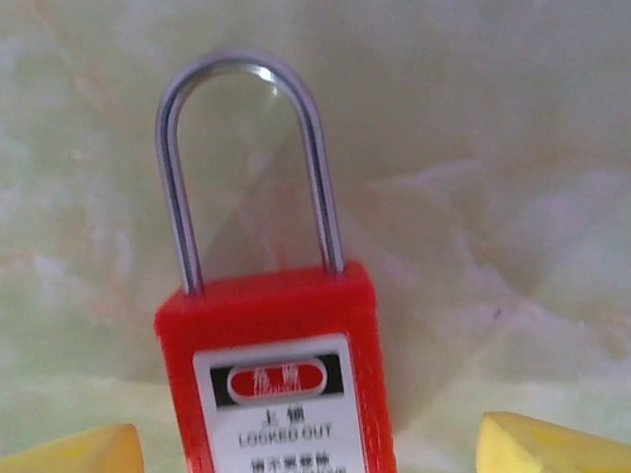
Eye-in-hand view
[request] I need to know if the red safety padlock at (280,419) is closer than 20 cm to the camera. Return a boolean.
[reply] true
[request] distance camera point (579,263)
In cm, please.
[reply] The camera is 10.3 cm from point (579,263).
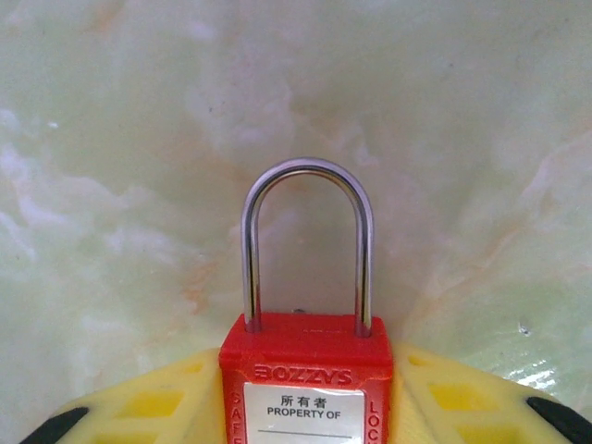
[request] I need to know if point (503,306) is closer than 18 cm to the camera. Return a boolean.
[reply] true
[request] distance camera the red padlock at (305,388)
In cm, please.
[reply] The camera is 7.7 cm from the red padlock at (305,388).
